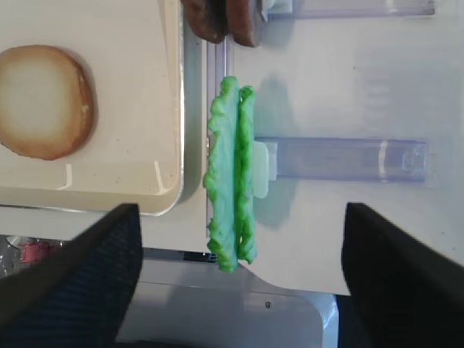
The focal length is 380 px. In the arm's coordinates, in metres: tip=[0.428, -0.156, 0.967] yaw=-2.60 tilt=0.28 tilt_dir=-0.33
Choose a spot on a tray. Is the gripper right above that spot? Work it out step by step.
Tray: at (119, 23)
Where the gripper would land: (281, 144)
Error right in the image: about -0.137 m
Error up in the image: about 0.095 m
Image right, in the arm's axes = (cos(yaw), sin(yaw)) = (cos(-2.60), sin(-2.60)) = (-0.857, -0.516)
Image up, in the arm's axes = (-sin(yaw), cos(yaw)) = (0.516, -0.857)
Move = error right * image right + error up * image up = -0.137 * (-0.857, -0.516) + 0.095 * (0.516, -0.857) = (0.166, -0.011) m
New position = tip + move = (0.428, -0.156) + (0.166, -0.011) = (0.594, -0.167) m
Length of the move = sqrt(0.166^2 + (-0.011)^2) = 0.166 m
Lined up (within 0.02 m)? 0.166 >= 0.02, so no
